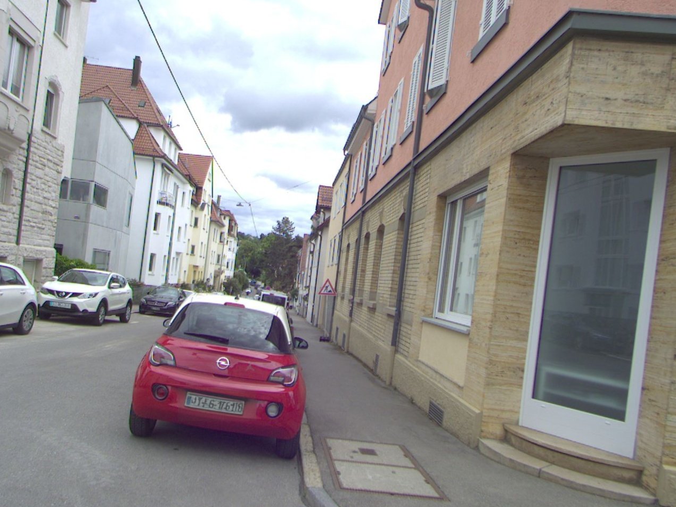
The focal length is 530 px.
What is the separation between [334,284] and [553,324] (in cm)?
2025

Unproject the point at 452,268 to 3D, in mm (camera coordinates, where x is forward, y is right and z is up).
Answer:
(8472, 1754, -229)

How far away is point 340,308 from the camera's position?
22.5 m

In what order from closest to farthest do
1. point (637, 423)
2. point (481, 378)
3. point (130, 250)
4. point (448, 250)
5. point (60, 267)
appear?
1. point (637, 423)
2. point (481, 378)
3. point (448, 250)
4. point (60, 267)
5. point (130, 250)

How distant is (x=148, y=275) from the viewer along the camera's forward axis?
40.0m

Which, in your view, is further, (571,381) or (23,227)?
(23,227)

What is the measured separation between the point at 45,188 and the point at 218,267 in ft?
198

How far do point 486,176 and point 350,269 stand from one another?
509 inches

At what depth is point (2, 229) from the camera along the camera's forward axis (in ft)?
50.8

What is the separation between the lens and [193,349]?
4.78m

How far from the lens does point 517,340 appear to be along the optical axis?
604 centimetres

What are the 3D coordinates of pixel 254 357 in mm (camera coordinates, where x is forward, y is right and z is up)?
(4850, -791, -944)

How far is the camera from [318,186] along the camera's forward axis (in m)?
41.9

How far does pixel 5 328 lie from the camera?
9472 millimetres

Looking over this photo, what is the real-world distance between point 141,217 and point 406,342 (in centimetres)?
3405

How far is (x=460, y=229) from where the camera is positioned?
8.38 metres

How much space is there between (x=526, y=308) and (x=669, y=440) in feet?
5.73

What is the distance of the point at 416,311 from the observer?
951 cm

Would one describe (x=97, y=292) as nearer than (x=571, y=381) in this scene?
No

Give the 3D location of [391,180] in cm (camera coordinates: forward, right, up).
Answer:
(1347, 130, 173)

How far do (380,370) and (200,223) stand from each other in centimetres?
5159

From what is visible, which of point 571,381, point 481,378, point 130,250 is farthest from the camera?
point 130,250

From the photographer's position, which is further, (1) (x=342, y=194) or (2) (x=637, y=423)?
(1) (x=342, y=194)
